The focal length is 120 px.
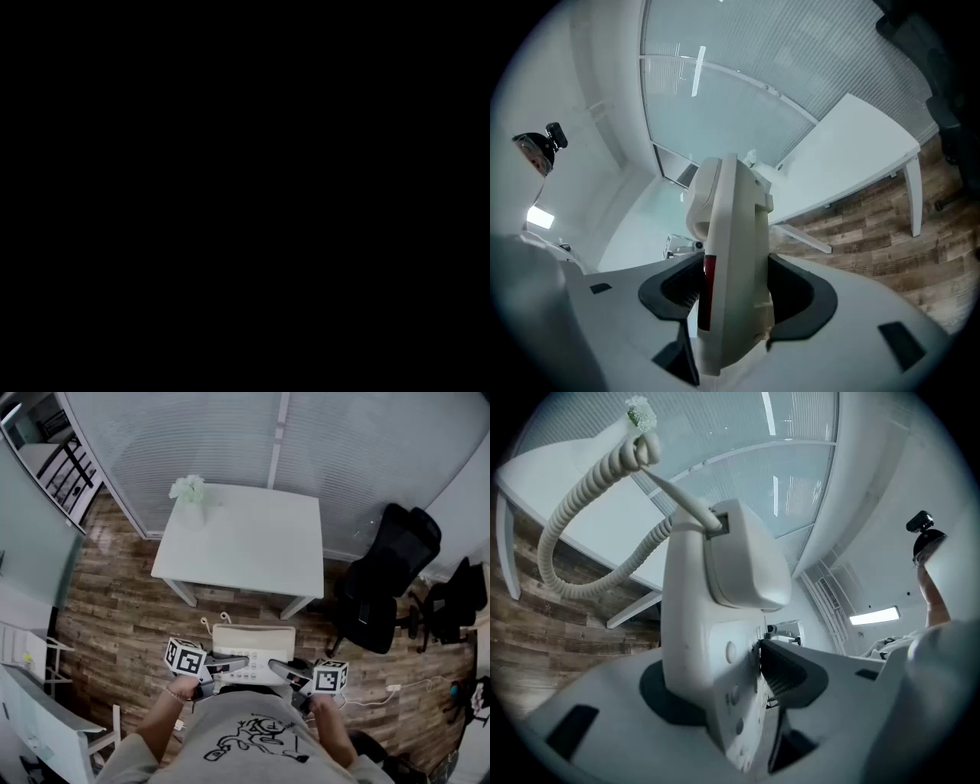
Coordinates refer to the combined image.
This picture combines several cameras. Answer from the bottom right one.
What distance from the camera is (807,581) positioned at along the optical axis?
332.4 cm

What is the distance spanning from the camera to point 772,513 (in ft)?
3.478

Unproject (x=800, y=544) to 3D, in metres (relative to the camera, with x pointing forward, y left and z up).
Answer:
(1.862, -1.168, 0.765)

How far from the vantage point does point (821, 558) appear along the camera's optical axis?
302.9 cm

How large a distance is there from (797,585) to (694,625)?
4062 mm

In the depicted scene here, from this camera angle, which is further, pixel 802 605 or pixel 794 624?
pixel 802 605

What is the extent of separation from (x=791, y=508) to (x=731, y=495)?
2.467 ft

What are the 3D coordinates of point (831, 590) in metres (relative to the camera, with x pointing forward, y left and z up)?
(2.862, -2.828, -0.110)

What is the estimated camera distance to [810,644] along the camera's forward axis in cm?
302.9

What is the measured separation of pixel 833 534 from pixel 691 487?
278.4 cm

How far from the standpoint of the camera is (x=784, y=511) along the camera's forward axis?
42.55 inches

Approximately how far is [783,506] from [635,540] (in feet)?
4.252

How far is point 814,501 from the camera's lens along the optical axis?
41.07 inches

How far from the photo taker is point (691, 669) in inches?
1.45

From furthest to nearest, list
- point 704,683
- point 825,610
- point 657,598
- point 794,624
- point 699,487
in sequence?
point 825,610 > point 699,487 > point 657,598 > point 794,624 > point 704,683

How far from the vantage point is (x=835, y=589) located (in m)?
2.877

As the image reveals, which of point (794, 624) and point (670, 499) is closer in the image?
point (794, 624)
